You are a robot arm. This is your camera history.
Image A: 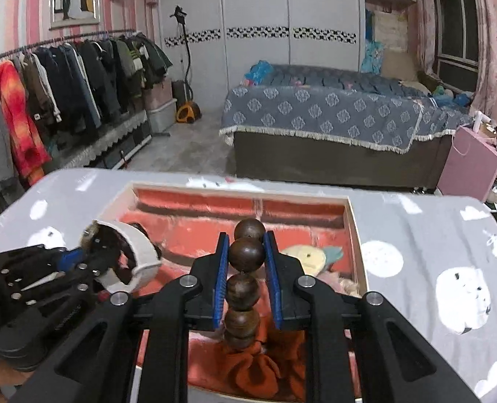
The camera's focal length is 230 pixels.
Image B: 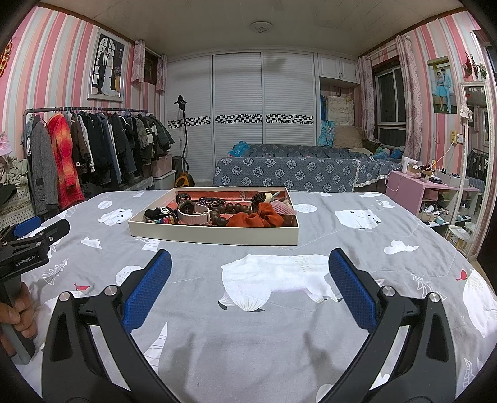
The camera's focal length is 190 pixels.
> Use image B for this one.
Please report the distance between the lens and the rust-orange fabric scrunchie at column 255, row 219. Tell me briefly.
Estimated at 0.32 meters.
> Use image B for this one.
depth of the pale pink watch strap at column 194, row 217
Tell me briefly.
Maybe 0.37 meters.
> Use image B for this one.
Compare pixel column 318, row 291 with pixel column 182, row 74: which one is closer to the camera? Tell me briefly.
Pixel column 318, row 291, it seems.
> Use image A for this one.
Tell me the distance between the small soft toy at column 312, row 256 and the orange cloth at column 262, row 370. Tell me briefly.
Looks like 0.11 meters.
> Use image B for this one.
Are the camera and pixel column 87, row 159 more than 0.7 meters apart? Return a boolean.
True
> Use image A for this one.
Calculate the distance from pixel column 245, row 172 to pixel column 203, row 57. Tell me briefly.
I'd say 2.33 meters.
